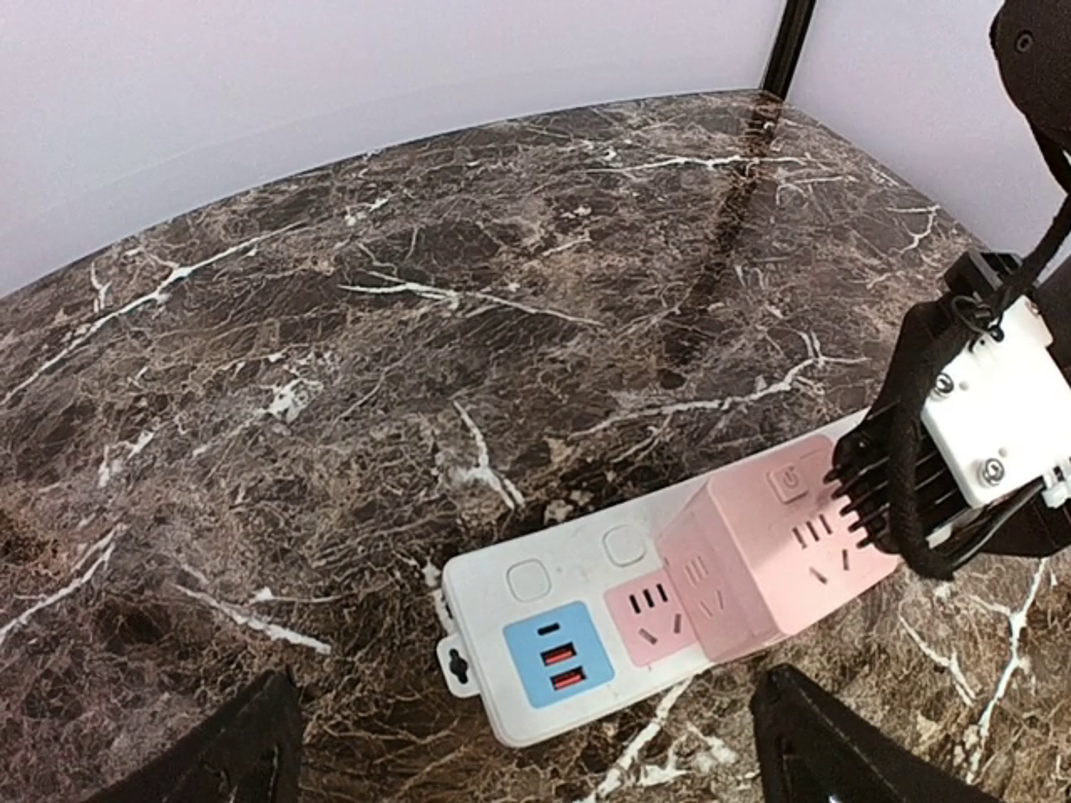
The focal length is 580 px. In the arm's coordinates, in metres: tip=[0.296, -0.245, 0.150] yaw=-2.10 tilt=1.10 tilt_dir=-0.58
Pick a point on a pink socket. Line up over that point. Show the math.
Pink socket: at (760, 552)
Spot straight below the gripper: (504, 756)
Gap right in the image ≈ 0.078 m
Gap up in the image ≈ 0.053 m
Image right, in the arm's axes = (cos(yaw), sin(yaw)) = (cos(-2.10), sin(-2.10)) = (-0.505, -0.863)
Image up, in the arm's axes = (-sin(yaw), cos(yaw)) = (0.863, -0.505)
Move = gap right × image right + gap up × image up = 0.078 × (-0.505, -0.863) + 0.053 × (0.863, -0.505) = (0.006, -0.094) m
Target = tip + move = (0.296, -0.245) + (0.006, -0.094) = (0.302, -0.339) m
Length of the move = √(0.006² + (-0.094)²) = 0.094 m
Lined up to begin with (within 0.02 m)? 0.094 ≥ 0.02, so no
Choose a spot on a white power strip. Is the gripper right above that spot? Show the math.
White power strip: at (544, 603)
Spot straight below the gripper: (504, 756)
Gap right in the image ≈ 0.013 m
Gap up in the image ≈ 0.056 m
Image right, in the arm's axes = (cos(yaw), sin(yaw)) = (cos(-2.10), sin(-2.10)) = (-0.505, -0.863)
Image up, in the arm's axes = (-sin(yaw), cos(yaw)) = (0.863, -0.505)
Move = gap right × image right + gap up × image up = 0.013 × (-0.505, -0.863) + 0.056 × (0.863, -0.505) = (0.042, -0.039) m
Target = tip + move = (0.296, -0.245) + (0.042, -0.039) = (0.338, -0.284) m
Length of the move = √(0.042² + (-0.039)²) = 0.057 m
Lined up (within 0.02 m)? 0.057 ≥ 0.02, so no
